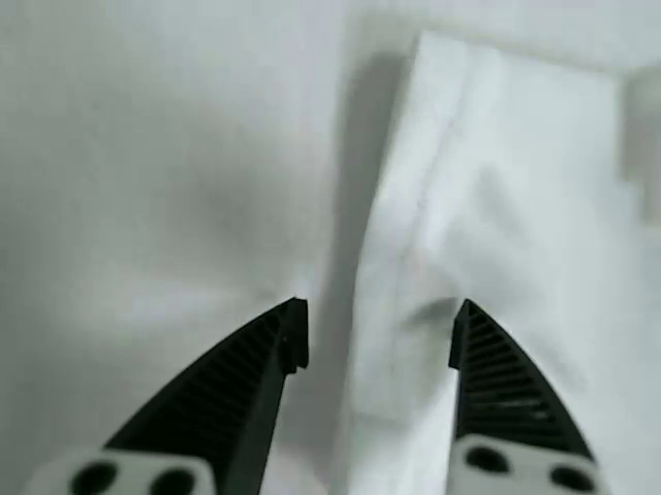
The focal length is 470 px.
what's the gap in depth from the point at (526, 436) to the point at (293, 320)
Approx. 3.8 cm
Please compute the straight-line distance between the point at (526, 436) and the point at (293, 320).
Approx. 5.9 cm
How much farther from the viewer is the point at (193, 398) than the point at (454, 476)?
Approx. 2.0 cm
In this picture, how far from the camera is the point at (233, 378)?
Approx. 9.8 cm
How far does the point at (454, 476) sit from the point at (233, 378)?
Approx. 4.7 cm
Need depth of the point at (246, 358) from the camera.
Approx. 10.4 cm
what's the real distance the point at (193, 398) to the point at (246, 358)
Approx. 1.5 cm
